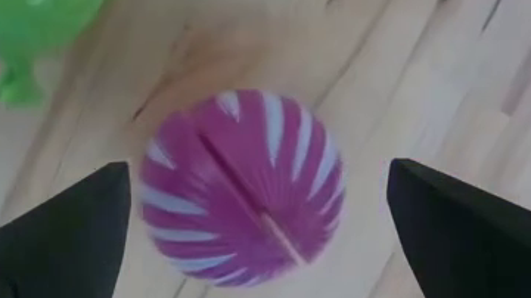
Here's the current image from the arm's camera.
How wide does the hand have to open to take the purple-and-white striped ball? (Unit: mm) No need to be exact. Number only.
51
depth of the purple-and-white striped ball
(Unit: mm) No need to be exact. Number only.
111
